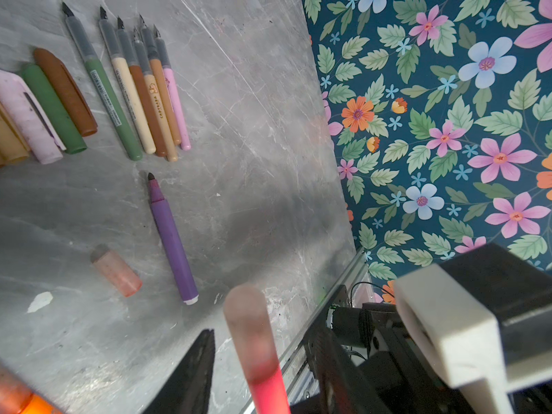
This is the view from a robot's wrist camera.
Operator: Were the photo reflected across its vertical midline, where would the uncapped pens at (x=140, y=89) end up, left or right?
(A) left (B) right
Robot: B
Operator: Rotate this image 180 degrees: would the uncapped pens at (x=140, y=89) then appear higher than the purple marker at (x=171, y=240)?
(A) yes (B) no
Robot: B
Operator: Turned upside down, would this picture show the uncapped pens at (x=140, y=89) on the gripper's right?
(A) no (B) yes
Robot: B
